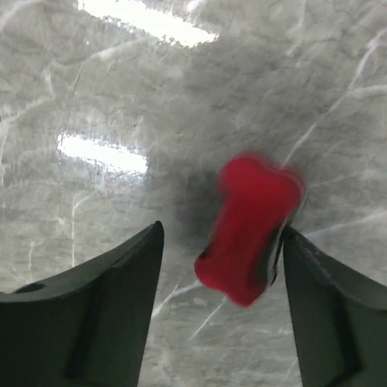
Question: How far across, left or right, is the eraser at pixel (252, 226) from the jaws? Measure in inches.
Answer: 0.5 inches to the right

